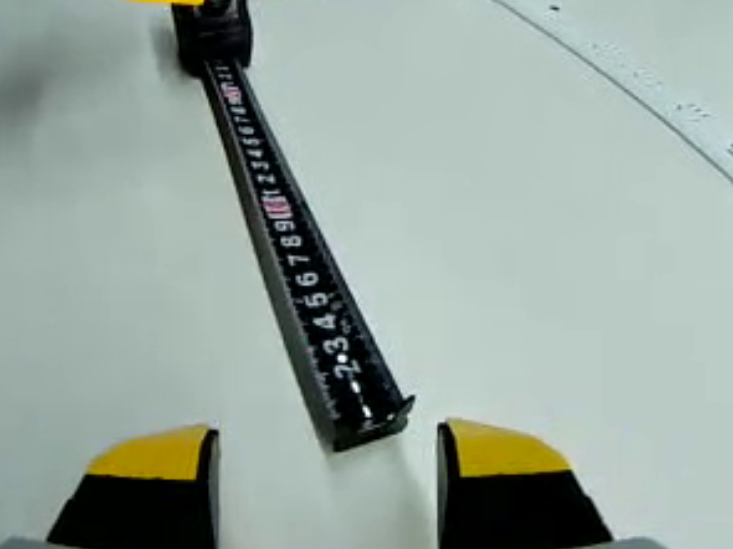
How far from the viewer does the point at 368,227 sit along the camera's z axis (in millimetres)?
219

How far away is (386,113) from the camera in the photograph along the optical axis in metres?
0.270

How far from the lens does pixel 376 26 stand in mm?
340

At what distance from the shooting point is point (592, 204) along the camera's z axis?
23.1 centimetres

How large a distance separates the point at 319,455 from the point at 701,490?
132 millimetres

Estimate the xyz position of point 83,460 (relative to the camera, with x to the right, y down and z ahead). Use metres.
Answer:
(-0.090, 0.066, 0.148)

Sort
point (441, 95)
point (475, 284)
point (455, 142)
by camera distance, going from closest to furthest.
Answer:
point (475, 284) → point (455, 142) → point (441, 95)

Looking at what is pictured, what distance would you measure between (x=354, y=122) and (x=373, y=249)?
8.7cm

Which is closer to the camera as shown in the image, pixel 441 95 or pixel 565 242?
pixel 565 242

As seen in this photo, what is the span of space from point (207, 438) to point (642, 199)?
0.225m

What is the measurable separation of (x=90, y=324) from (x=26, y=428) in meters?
0.049

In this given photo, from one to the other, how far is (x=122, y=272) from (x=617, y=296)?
200 millimetres

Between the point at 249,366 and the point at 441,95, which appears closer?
the point at 249,366

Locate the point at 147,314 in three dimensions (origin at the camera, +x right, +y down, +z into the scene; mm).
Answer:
(-81, 17, 186)

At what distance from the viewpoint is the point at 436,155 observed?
249 millimetres

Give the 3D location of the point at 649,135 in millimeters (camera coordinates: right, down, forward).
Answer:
(168, -74, 269)

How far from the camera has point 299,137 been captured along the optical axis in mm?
255

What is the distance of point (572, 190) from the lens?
0.237 m

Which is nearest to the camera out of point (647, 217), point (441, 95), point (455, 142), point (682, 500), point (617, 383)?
point (682, 500)

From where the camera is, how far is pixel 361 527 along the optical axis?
0.143 metres

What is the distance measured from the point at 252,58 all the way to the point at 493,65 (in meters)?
0.155

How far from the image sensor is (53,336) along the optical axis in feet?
0.575
